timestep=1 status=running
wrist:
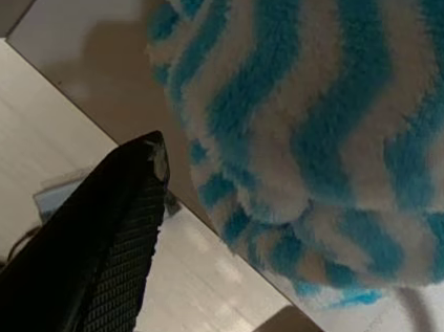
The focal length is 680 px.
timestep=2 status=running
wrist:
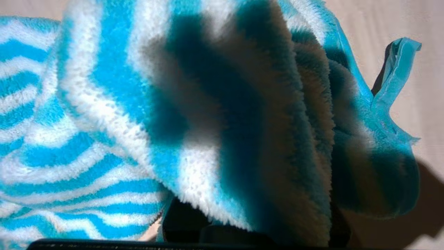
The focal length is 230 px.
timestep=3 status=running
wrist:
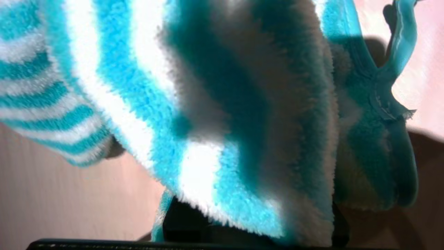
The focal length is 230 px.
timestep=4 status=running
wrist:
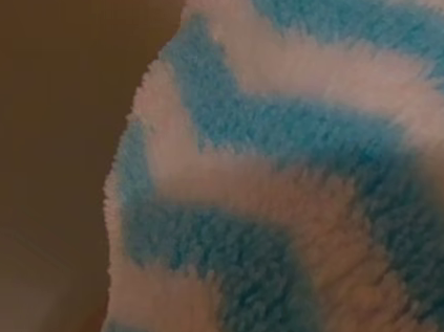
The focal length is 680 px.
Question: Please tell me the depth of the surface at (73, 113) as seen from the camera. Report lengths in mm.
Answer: about 240 millimetres

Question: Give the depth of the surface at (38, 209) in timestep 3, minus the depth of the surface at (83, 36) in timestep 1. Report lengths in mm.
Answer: -81 millimetres

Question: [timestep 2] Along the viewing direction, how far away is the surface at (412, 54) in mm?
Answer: about 121 millimetres

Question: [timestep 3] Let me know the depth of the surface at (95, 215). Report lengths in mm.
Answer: about 172 millimetres

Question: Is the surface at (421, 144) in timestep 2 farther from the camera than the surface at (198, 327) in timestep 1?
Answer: no

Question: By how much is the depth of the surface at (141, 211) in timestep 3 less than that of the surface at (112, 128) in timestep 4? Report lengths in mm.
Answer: 101 millimetres

